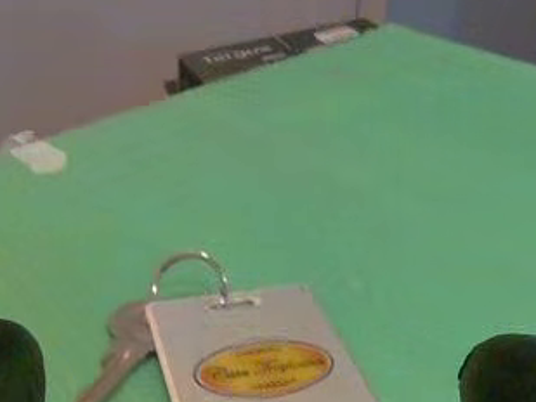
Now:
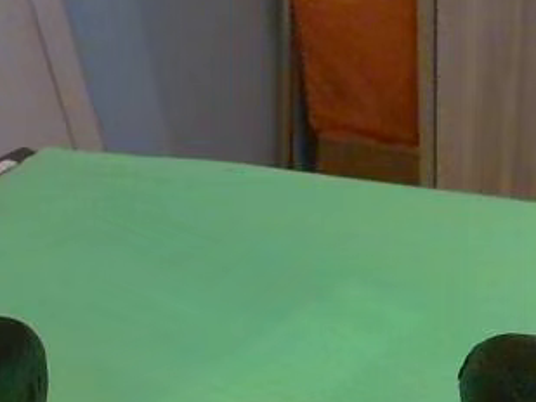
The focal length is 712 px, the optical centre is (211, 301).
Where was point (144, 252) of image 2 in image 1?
[525, 163]
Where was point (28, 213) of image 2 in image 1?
[378, 88]
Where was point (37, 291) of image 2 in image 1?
[402, 171]
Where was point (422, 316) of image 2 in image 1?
out of view
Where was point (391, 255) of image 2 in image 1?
out of view
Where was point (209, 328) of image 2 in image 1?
out of view
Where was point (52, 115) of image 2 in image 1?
out of view
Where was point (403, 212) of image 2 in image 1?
out of view
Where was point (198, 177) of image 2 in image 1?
out of view
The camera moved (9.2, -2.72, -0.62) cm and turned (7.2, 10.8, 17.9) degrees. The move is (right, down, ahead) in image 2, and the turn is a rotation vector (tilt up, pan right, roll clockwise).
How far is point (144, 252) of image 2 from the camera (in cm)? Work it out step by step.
Same point in image 1: (525, 163)
Lens distortion: small
With the camera's turn undone = (525, 163) rotated by (-7.2, -10.8, -17.9) degrees = (333, 195)
Shift in x = 333 − 144 = 189 px
Pixels from centre = 333 − 211 = 122 px
Depth = (focal length × move right − pixels from centre × move ahead) / shift = (712 × 9.2 − 122 × (-0.62)) / 189 = (6550.4 − (-75.64)) / 189 = 6626.04 / 189 = 35.1 cm
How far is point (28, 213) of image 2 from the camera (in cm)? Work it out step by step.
Same point in image 1: (378, 88)
Lens distortion: small
With the camera's turn undone = (378, 88) rotated by (-7.2, -10.8, -17.9) degrees = (184, 166)
Shift in x = 184 − 28 = 156 px
Pixels from centre = 184 − 211 = -27 px
Depth = (focal length × move right − pixels from centre × move ahead) / shift = (712 × 9.2 − (-27) × (-0.62)) / 156 = (6550.4 − 16.74) / 156 = 6533.66 / 156 = 41.9 cm
